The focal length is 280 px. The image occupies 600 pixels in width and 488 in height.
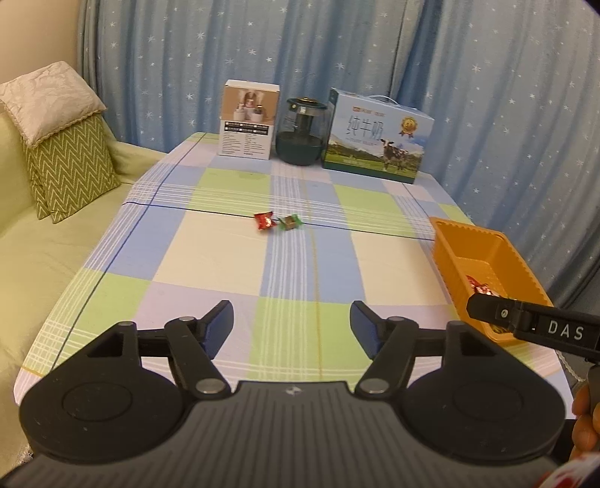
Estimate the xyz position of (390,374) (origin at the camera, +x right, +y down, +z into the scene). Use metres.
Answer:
(0.025, 0.036, 0.064)

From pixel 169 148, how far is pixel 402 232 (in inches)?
43.67

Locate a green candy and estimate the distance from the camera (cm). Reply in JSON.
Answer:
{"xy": [289, 222], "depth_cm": 47.4}

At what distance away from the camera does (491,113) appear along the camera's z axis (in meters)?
0.707

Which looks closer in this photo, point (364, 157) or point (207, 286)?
point (207, 286)

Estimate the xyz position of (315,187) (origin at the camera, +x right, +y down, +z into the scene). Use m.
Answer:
(0.050, -0.111, 0.615)

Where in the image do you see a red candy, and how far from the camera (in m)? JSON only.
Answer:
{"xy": [263, 220], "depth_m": 0.463}

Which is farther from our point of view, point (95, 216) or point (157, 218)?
point (95, 216)

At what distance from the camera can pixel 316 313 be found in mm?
346

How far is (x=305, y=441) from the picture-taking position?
44 millimetres

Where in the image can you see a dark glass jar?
(301, 131)

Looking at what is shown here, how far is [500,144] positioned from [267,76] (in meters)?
0.867

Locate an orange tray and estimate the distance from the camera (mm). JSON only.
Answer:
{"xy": [446, 244], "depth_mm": 407}

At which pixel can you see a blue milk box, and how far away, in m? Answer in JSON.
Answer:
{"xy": [377, 137], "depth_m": 0.666}

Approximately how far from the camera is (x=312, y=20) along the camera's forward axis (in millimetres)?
718

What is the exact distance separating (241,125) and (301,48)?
41.9 centimetres

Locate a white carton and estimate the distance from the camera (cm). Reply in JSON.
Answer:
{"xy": [248, 119], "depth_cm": 63.0}

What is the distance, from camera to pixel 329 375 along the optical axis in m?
0.279

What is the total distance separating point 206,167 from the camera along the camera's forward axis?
60.7cm

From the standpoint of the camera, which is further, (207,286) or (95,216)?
(95,216)

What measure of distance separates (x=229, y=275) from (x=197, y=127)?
0.910 m

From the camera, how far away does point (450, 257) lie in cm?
38.3

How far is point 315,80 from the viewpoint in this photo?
86.3cm
